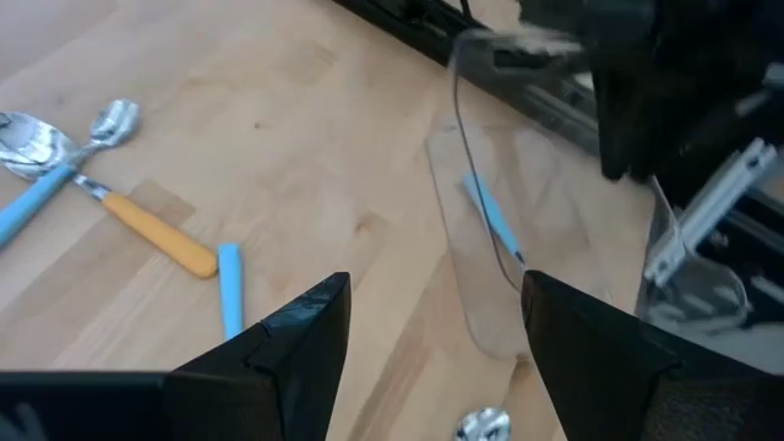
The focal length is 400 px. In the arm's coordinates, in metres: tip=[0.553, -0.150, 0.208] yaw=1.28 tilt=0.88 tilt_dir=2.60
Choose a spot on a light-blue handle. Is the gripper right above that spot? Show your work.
Light-blue handle: at (17, 213)
Where the gripper would land: (327, 379)
Gap right in the image ≈ -0.220 m
Gap up in the image ≈ 0.098 m
Image right, in the arm's axes = (cos(yaw), sin(yaw)) = (cos(1.28), sin(1.28)) = (0.287, 0.958)
Image up, in the arm's axes = (-sin(yaw), cos(yaw)) = (-0.958, 0.287)
Move = gap right * image right + gap up * image up = -0.220 * (0.287, 0.958) + 0.098 * (-0.958, 0.287) = (-0.157, -0.183) m
Goal = tip + move = (0.553, -0.150) + (-0.157, -0.183) = (0.396, -0.333) m
Length of the move = sqrt((-0.157)^2 + (-0.183)^2) = 0.241 m
Lined up (within 0.02 m)? 0.241 >= 0.02, so no
